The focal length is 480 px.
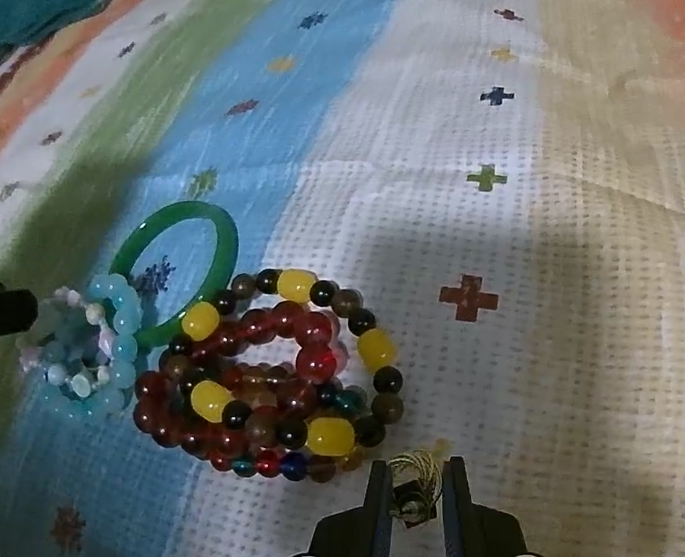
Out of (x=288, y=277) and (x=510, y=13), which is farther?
(x=510, y=13)

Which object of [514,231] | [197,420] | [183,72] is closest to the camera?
[197,420]

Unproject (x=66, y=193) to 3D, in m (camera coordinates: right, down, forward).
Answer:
(-0.183, -0.062, 0.277)

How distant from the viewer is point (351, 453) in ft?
0.443

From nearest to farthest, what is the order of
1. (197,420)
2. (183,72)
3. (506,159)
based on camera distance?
(197,420), (506,159), (183,72)

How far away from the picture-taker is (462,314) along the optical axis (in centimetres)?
16.2

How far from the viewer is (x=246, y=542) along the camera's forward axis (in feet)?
0.453

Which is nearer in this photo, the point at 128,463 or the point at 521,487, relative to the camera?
the point at 521,487

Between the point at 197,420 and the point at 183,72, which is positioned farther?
the point at 183,72

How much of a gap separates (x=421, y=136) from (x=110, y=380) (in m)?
0.174

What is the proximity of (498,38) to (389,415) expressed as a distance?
0.242 meters

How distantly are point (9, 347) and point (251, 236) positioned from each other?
5.88 inches

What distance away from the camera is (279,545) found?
0.443 feet

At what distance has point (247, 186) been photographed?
0.229m

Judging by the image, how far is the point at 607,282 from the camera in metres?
0.155

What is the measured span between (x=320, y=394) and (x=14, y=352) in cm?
17.9

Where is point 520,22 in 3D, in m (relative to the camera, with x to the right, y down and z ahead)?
(0.109, -0.177, 0.276)

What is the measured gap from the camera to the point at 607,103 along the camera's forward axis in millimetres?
215

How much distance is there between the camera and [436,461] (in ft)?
0.445

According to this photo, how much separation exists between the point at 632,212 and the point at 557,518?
0.125m

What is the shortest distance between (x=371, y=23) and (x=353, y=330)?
240 mm

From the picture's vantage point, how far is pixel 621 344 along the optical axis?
0.141 meters

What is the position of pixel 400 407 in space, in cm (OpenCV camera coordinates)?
(1.8, 4.0, 14.5)
